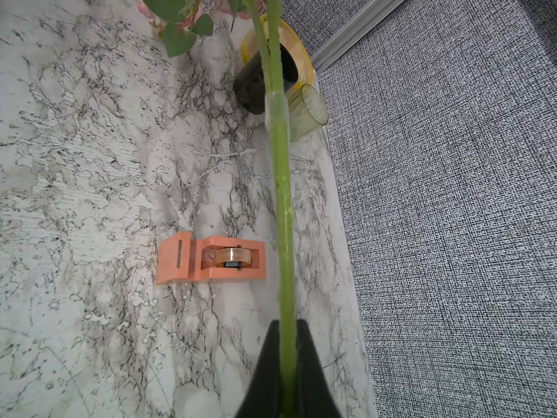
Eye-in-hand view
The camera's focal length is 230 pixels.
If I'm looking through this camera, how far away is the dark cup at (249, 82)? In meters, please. 0.420
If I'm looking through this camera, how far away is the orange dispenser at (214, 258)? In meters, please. 0.266
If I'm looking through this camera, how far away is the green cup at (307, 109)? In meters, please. 0.476
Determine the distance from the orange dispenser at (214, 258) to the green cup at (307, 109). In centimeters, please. 34.0
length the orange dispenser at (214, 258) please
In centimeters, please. 12.5
